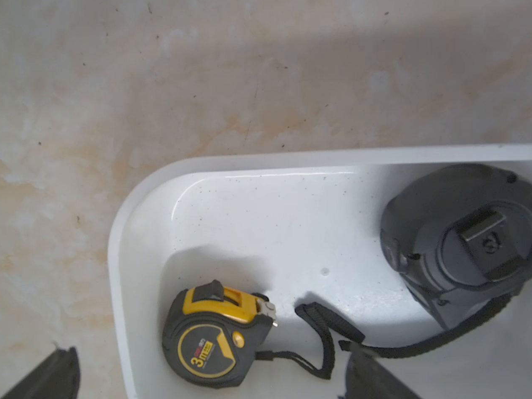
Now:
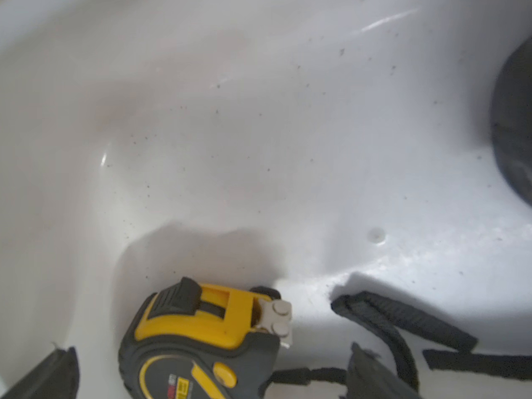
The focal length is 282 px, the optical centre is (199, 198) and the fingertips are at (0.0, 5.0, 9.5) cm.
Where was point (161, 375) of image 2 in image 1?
[195, 339]
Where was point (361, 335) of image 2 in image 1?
[308, 330]
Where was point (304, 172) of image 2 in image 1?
[294, 231]
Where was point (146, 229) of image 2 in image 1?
[190, 245]
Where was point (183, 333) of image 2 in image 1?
[217, 311]
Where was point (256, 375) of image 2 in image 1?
[256, 341]
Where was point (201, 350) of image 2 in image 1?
[227, 322]
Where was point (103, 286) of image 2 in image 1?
[152, 279]
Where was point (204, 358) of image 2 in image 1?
[228, 328]
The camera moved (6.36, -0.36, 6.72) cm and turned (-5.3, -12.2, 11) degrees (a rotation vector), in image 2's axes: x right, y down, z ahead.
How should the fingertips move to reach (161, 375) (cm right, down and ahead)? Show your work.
In image 1: (195, 339)
Lens distortion: small
Without the rotation = (195, 339) rotated by (5.3, 12.2, -11) degrees = (279, 304)
Parallax in x = 279 - 161 = 118 px
Pixels from centre = 279 - 199 = 80 px
Depth = (focal length · move right - pixels from centre · move ahead) / parallax = (282 · 6.36 - 80 · 6.72) / 118 = (1793.52 - 537.6) / 118 = 1255.92 / 118 = 10.6 cm
Right of the camera ≈ -1.4 cm
Down from the camera ≈ 6.2 cm
Offset = (right, down, depth) - fingertips = (-1.4, 6.2, 10.6) - (0.0, 5.0, 9.5) = (-1.4, 1.2, 1.1) cm
Between the fingers? maybe
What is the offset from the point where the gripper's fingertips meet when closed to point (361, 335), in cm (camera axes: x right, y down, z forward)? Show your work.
In image 1: (308, 330)
Lens distortion: small, but non-square pixels can throw off triangulation
Estimated depth ≈ 11.7 cm
Right of the camera ≈ 6.7 cm
Down from the camera ≈ 5.3 cm
Offset = (right, down, depth) - fingertips = (6.7, 5.3, 11.7) - (0.0, 5.0, 9.5) = (6.7, 0.3, 2.2) cm
Between the fingers? no
